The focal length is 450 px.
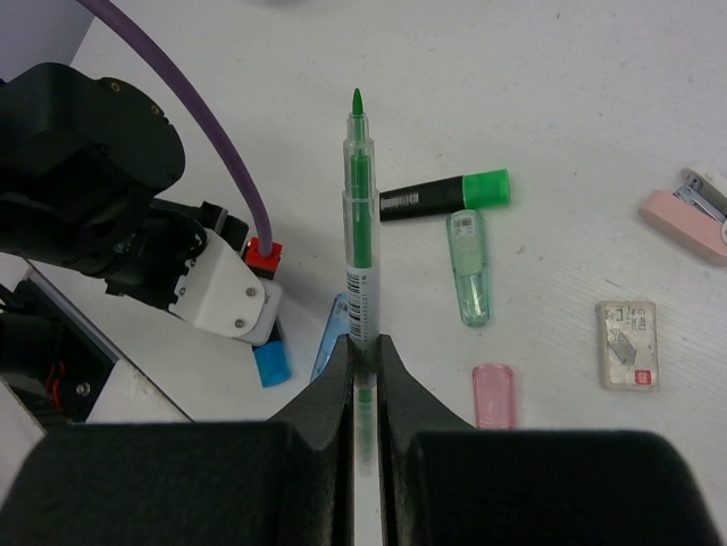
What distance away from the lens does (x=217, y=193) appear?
44.4cm

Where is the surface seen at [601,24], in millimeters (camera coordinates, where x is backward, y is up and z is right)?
(-326, 188, 169)

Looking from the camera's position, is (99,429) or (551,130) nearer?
(99,429)

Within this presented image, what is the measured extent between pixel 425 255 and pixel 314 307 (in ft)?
0.343

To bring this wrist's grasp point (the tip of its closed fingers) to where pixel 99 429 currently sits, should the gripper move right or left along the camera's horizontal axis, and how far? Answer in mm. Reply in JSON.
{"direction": "left", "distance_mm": 20}

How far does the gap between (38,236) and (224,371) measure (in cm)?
20.9

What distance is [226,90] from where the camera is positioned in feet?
1.528

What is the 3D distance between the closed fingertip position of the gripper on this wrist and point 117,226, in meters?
0.160

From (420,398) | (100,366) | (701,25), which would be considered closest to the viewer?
(420,398)

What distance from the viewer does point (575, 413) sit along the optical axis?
289 millimetres

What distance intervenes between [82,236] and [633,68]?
0.369 meters

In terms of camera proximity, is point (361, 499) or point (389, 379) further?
point (361, 499)

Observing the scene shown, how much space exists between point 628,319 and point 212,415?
13.42 inches

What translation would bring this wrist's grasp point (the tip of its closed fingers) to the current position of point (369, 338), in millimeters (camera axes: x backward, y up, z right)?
(18, 1, 1)

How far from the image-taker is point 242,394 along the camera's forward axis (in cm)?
39.1

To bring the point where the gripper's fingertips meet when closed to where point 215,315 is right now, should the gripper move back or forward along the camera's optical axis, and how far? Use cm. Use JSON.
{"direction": "forward", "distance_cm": 11.5}

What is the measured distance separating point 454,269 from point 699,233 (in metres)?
0.149

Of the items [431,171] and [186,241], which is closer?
[186,241]

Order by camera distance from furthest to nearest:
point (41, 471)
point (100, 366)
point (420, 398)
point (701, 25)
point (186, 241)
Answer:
point (100, 366), point (701, 25), point (186, 241), point (420, 398), point (41, 471)

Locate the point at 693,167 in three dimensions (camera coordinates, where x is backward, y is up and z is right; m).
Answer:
(-0.267, 0.068, 0.194)

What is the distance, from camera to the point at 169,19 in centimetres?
52.3

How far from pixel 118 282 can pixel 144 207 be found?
12.0 cm

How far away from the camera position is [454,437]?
1.36 inches

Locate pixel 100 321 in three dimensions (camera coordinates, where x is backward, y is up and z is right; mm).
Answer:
(-479, -45, -294)

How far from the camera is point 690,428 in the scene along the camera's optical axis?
0.264 meters

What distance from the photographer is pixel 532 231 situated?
0.320 meters

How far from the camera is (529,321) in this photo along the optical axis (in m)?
0.310
